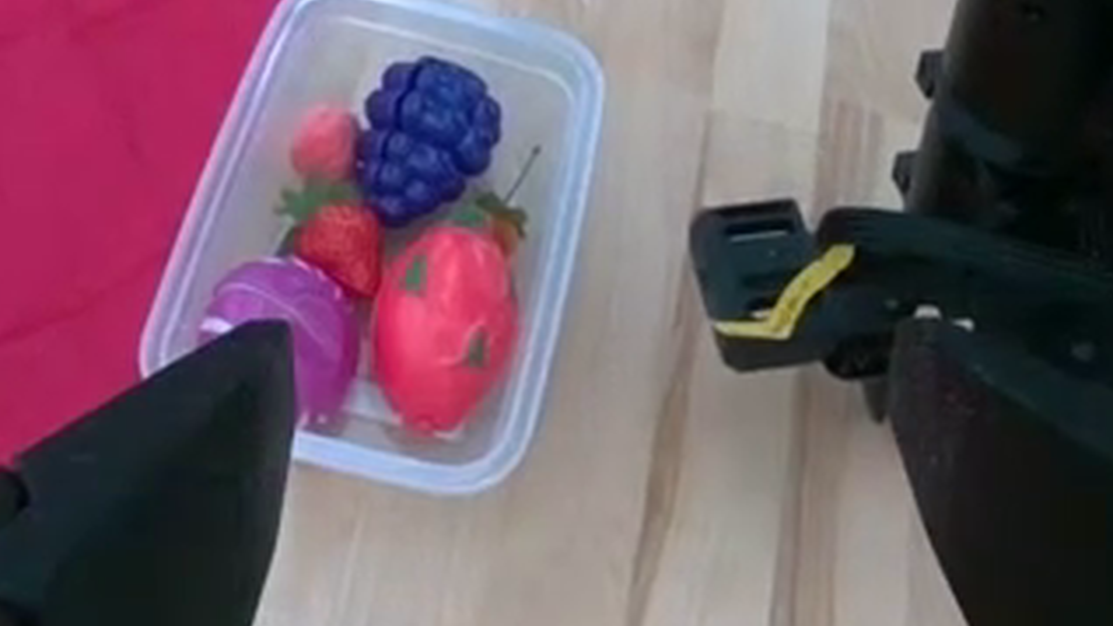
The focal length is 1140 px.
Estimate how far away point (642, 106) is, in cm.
46.7
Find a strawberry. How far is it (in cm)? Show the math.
Position in the image: (337, 229)
Endpoints: (285, 241), (379, 241)
Size in the image = 379 - 285 = 94 px
True size ≈ 3.4 cm
Distance = focal length * true size / size in the image = 1140 * 3.4 / 94 = 41.2 cm
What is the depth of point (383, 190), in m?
0.39
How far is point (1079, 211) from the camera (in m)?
0.30
